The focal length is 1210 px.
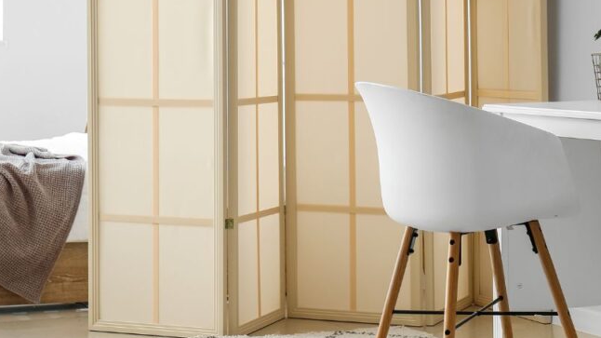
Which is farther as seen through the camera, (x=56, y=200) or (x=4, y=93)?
(x=4, y=93)

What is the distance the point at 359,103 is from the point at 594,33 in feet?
2.66

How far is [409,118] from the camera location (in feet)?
9.72

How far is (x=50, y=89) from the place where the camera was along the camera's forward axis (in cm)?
693

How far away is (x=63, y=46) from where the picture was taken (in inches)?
272

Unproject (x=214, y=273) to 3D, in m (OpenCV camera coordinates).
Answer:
(-0.28, 0.34, 3.92)

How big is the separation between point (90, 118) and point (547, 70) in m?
1.54

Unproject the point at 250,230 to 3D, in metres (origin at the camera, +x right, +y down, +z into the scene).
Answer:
(-0.16, 0.20, 4.01)

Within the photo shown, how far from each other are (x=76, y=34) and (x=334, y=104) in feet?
10.4

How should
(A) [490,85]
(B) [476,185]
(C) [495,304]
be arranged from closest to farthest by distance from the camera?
1. (B) [476,185]
2. (C) [495,304]
3. (A) [490,85]

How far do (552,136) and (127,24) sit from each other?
5.21 ft

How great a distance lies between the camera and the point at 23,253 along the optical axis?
434 cm

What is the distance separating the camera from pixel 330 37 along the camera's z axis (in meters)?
4.12

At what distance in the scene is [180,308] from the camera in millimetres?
3977

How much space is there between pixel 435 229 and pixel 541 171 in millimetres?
299

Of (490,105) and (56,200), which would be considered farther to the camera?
(56,200)

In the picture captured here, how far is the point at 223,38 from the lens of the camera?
382 cm

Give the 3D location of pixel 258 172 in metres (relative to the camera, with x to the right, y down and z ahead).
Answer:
(-0.14, 0.01, 4.05)

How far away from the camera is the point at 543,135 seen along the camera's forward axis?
2.99 meters

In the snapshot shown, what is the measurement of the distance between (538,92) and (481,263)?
679 millimetres

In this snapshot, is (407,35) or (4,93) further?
(4,93)

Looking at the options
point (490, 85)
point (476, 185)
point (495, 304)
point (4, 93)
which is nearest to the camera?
point (476, 185)

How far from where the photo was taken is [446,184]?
2.94 m
